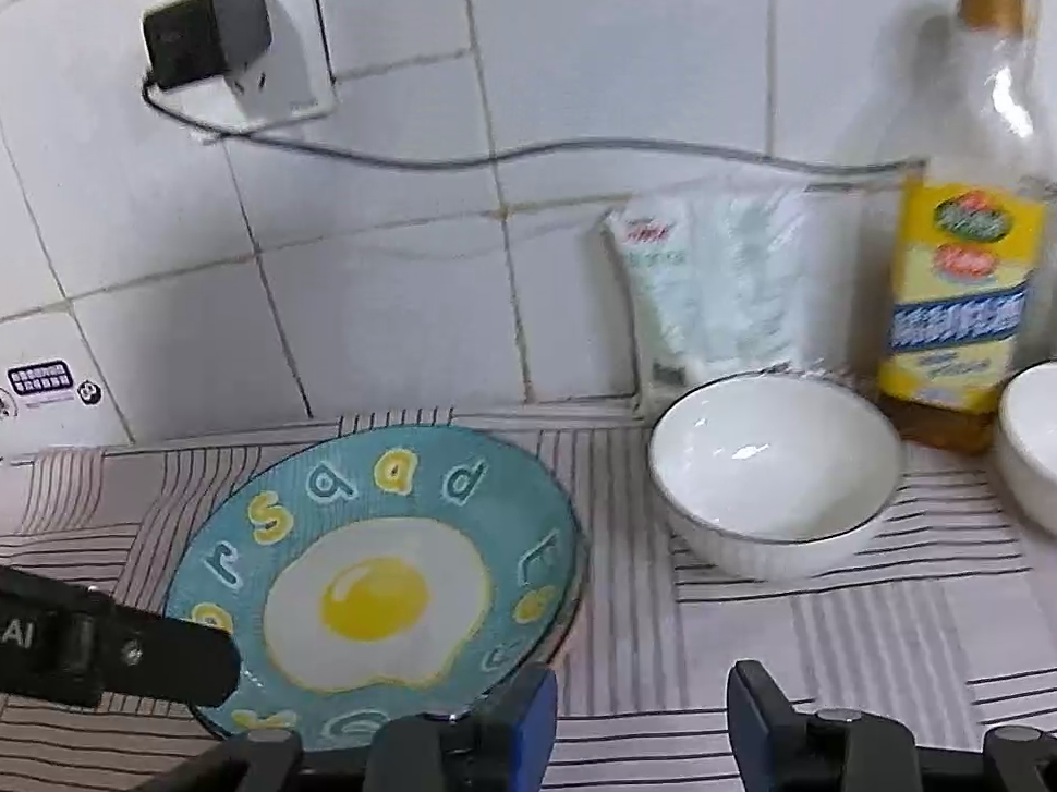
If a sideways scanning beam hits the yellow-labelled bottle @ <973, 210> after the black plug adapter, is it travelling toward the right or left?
Right.

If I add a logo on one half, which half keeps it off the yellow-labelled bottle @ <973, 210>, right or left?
Left.

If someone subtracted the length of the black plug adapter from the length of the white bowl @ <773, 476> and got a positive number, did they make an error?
No.

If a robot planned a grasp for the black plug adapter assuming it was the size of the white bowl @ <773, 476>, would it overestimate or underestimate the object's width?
Overestimate.

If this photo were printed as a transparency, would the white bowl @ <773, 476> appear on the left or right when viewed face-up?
Right.

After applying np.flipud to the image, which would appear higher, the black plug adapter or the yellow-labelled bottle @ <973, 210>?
The yellow-labelled bottle.

